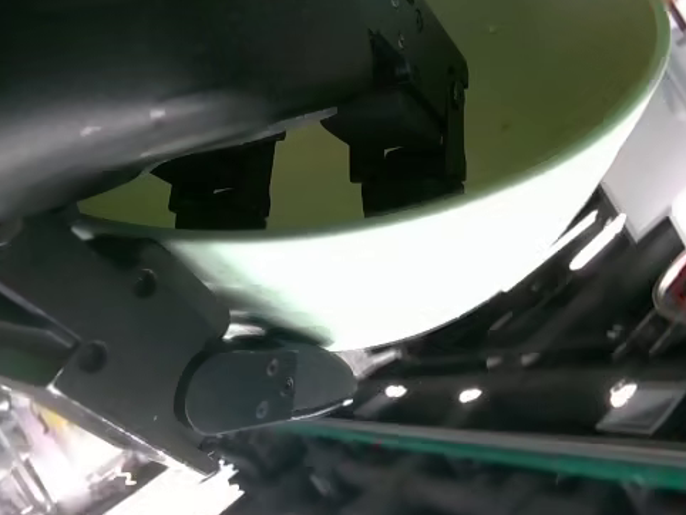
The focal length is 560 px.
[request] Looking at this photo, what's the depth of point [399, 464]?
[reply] 16.8 feet
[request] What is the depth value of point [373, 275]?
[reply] 0.4 feet
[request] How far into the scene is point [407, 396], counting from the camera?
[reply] 19.4 feet
